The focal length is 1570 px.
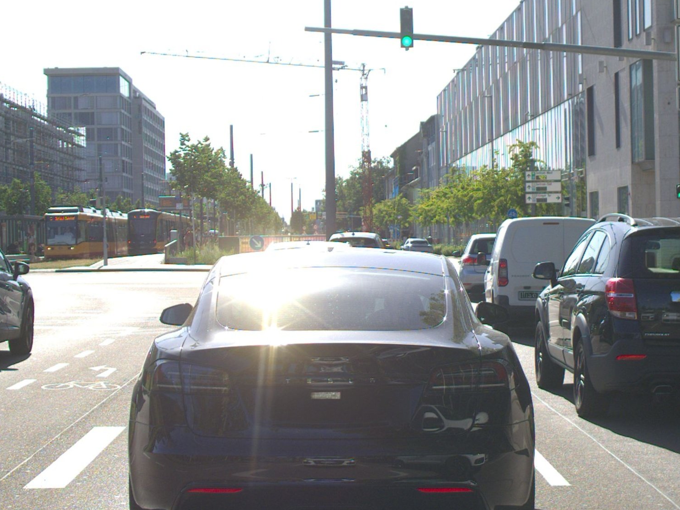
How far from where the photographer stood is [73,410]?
1363 cm

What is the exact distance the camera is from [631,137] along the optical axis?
75417 mm

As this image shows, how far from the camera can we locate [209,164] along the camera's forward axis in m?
72.9

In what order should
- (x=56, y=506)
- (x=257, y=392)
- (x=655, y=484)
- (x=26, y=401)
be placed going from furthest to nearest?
1. (x=26, y=401)
2. (x=655, y=484)
3. (x=56, y=506)
4. (x=257, y=392)

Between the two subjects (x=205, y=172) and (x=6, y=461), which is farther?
(x=205, y=172)

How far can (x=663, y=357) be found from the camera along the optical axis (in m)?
12.1

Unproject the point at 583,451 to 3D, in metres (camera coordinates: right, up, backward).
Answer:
(1.73, -1.38, -11.10)

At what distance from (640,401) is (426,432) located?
21.4 ft

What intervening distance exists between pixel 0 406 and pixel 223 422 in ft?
25.2

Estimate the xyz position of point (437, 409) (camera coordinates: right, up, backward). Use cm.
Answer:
(42, -66, -671)

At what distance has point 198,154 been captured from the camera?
239 ft

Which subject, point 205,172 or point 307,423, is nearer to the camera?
point 307,423

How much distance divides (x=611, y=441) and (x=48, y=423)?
178 inches

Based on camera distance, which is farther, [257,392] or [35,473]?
[35,473]

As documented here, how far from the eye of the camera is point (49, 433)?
12.1m

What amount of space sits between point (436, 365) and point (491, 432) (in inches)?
17.0

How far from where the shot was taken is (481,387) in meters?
6.85

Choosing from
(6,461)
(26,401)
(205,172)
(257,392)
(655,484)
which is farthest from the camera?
(205,172)

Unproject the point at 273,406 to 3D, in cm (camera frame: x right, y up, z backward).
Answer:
(-29, -65, -675)

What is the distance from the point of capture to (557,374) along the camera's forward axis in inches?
614

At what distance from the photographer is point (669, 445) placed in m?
11.7

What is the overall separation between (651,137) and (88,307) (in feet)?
149

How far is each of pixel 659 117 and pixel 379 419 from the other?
6465 cm
